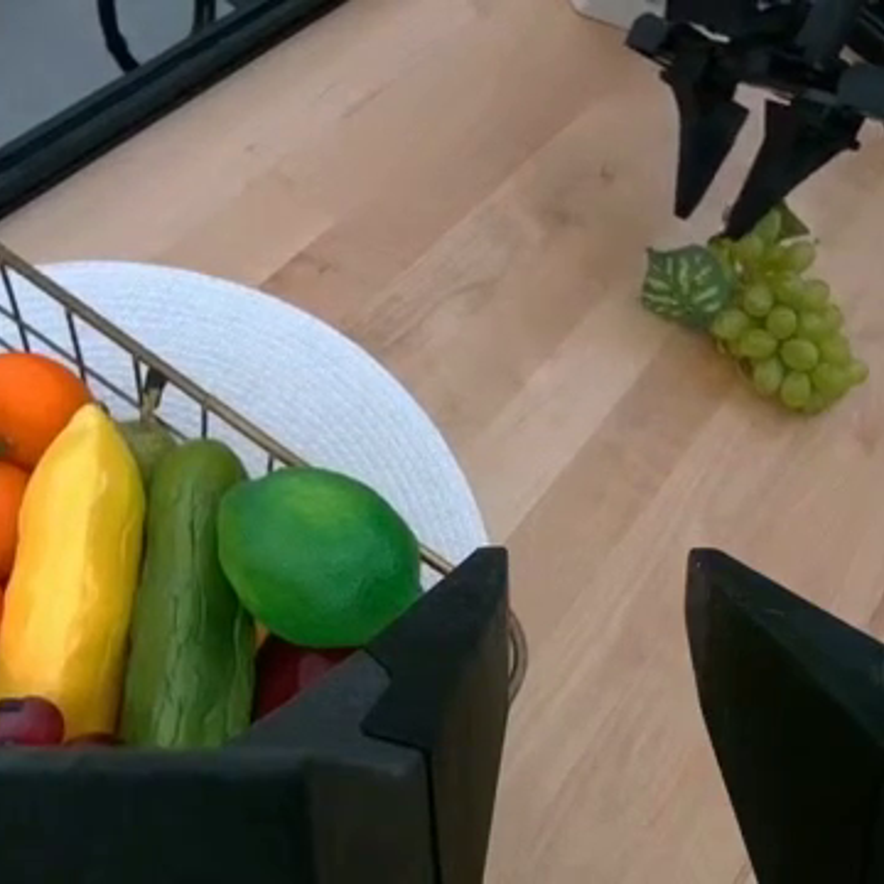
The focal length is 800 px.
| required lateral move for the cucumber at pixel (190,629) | left |
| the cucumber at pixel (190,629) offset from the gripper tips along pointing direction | 113 mm |
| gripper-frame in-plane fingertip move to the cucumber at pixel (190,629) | left: 112 mm, then down: 80 mm |
